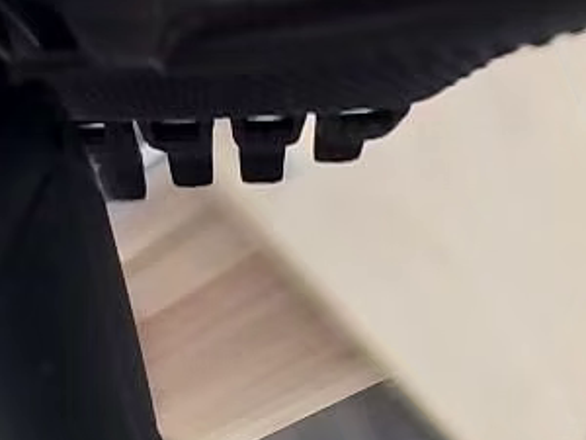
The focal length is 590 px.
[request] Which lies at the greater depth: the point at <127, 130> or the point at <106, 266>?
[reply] The point at <127, 130> is further away.
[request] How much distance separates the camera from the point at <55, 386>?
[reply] About 2.4 inches from the camera.
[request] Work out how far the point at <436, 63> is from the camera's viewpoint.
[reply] Maybe 2.6 inches.
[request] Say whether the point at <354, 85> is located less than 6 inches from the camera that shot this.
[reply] yes
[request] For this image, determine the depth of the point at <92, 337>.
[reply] Its depth is about 2.6 inches.
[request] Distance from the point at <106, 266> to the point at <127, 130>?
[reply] The distance is about 1.4 inches.
